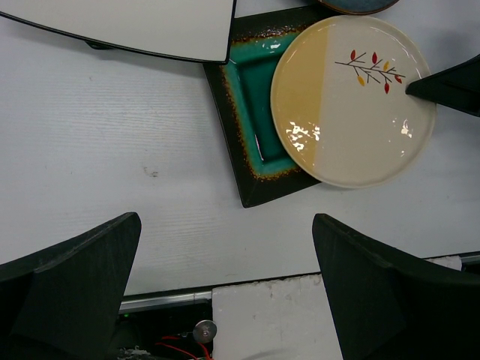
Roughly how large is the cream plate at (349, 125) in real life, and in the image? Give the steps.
Physical size ≈ 20.5 cm
Edges: (337, 17), (367, 186)
Apparent size = √((367 − 337)² + (186 − 17)²) = 172 px
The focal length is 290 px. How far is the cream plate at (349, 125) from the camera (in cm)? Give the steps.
Distance from the camera = focal length × physical size / apparent size = 290 × 20.5 / 172 = 34.6 cm
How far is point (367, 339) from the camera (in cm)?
8.9
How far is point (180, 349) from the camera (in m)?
0.356
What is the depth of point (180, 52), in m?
0.287
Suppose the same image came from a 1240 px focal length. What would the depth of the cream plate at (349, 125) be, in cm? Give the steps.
Distance from the camera = focal length × physical size / apparent size = 1240 × 20.5 / 172 = 147.8 cm
